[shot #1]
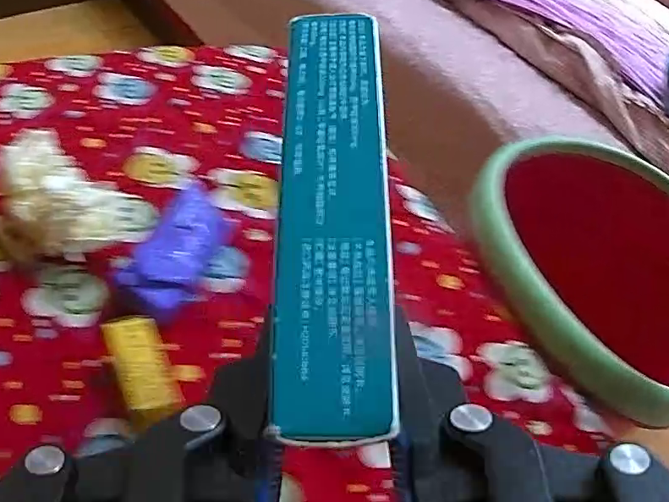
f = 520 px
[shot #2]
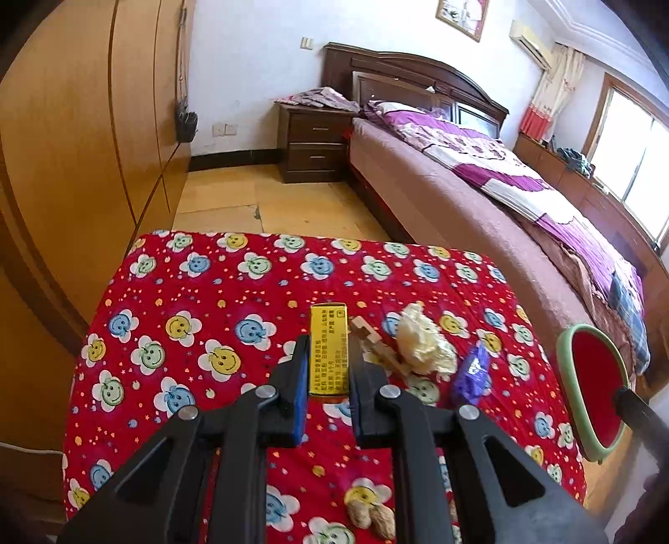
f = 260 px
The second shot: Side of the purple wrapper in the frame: right.
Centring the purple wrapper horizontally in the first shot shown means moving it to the right.
